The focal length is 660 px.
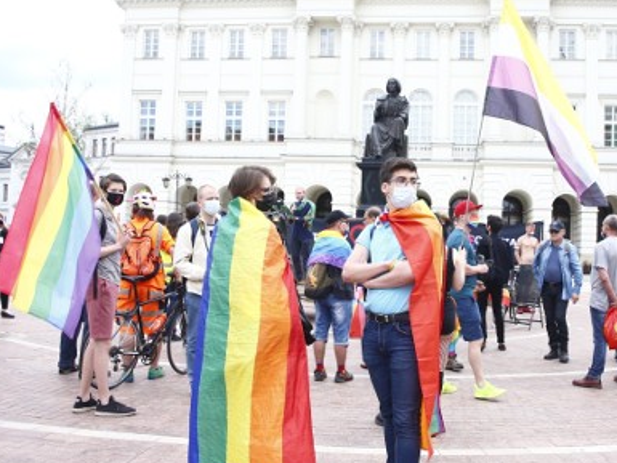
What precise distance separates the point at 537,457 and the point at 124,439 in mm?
3387

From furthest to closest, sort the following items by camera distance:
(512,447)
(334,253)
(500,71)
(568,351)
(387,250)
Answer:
(568,351) > (334,253) > (500,71) > (512,447) > (387,250)

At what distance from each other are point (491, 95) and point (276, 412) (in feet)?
12.6

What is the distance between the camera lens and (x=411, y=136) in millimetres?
41004

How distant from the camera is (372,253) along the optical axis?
4003 millimetres

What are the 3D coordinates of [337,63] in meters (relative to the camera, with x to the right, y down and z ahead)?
(1.87, -10.69, 41.80)

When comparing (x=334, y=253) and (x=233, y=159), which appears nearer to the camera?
(x=334, y=253)

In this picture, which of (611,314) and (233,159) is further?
(233,159)

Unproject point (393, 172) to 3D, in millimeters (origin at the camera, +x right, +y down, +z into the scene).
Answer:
(521, -363, 3988)

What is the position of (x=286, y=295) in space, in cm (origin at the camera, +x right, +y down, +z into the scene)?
(-13, 39, 406)

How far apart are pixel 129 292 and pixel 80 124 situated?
39339 mm

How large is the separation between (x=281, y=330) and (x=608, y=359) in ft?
26.1

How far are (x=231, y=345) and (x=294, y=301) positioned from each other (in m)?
0.47

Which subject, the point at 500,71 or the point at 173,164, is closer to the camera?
the point at 500,71

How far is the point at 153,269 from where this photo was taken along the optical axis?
7.83 m

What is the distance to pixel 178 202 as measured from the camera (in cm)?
4561

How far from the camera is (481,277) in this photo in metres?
10.4

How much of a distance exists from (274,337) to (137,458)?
1.89 metres

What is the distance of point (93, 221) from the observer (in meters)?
5.93

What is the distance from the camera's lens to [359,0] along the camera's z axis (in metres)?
41.5

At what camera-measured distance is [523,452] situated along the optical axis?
5229 millimetres

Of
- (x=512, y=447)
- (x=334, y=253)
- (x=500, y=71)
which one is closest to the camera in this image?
(x=512, y=447)

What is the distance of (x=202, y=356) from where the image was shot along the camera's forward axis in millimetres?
4076
